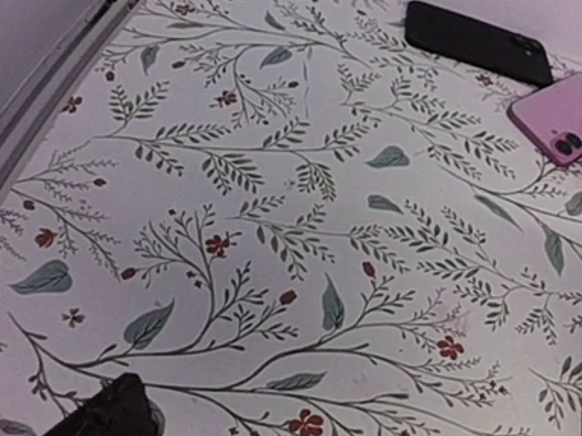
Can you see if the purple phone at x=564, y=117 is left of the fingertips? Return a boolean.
False
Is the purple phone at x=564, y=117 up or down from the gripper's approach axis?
down
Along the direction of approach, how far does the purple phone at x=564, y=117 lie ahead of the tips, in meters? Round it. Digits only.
0.34
